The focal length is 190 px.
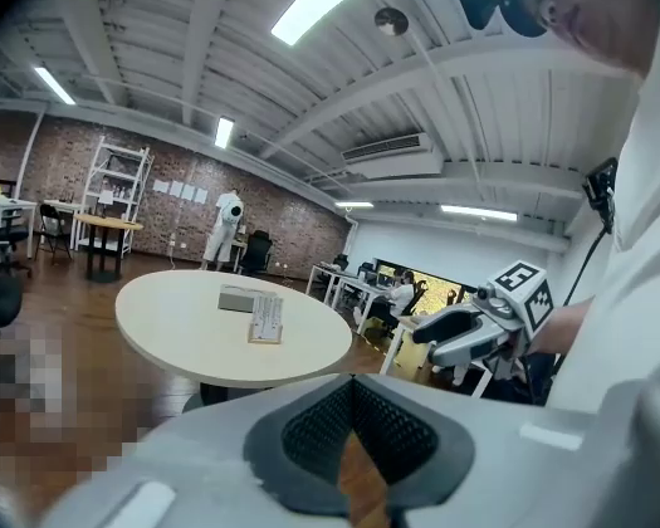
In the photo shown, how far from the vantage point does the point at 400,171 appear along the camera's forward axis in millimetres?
2642

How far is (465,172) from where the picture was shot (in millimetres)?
2187

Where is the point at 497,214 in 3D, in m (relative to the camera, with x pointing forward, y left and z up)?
(2.217, -2.489, 0.793)

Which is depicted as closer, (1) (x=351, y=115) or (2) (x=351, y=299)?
(1) (x=351, y=115)

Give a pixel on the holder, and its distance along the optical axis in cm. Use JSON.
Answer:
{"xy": [265, 319], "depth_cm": 53.6}

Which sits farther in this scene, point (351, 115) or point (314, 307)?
point (351, 115)

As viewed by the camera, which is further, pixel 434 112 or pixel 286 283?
pixel 286 283

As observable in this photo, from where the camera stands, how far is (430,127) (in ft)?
6.373

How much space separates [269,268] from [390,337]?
329.8 centimetres

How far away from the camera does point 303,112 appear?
2.410 m

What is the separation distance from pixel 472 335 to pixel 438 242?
15.171 feet

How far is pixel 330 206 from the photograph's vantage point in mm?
5202

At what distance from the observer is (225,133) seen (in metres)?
2.345

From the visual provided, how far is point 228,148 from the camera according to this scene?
3155 millimetres

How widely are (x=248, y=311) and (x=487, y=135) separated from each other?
9.570 ft

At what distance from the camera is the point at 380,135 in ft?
8.023

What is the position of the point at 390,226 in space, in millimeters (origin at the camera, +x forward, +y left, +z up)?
(5057, -1661, 1045)

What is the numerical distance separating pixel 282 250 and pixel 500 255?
5067 millimetres
